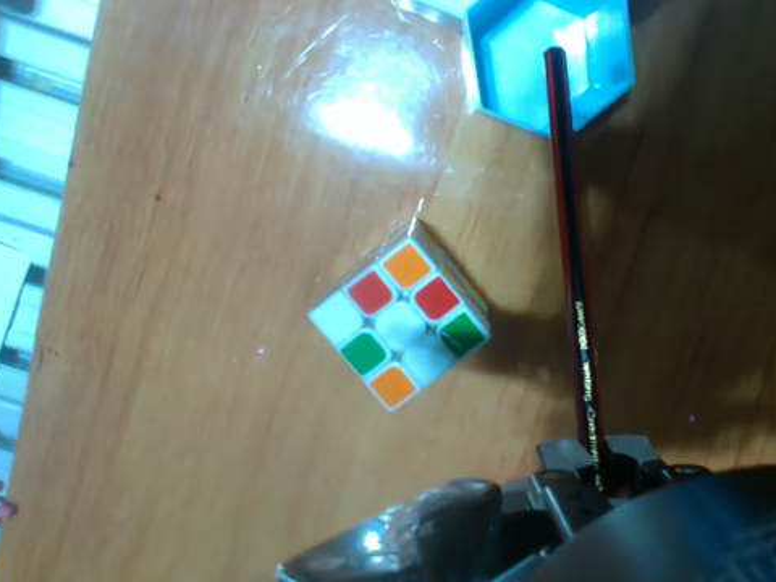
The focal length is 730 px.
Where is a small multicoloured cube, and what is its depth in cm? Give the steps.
Pixel: (403, 317)
Endpoints: (361, 267), (448, 369)
Size in the image = sqrt((448 - 361)**2 + (369 - 267)**2) = 134 px
True size ~ 5.6 cm
Depth = focal length * true size / size in the image = 730 * 5.6 / 134 = 30.5 cm
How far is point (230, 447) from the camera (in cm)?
37.3
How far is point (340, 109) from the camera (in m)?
0.335
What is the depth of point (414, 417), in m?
0.371
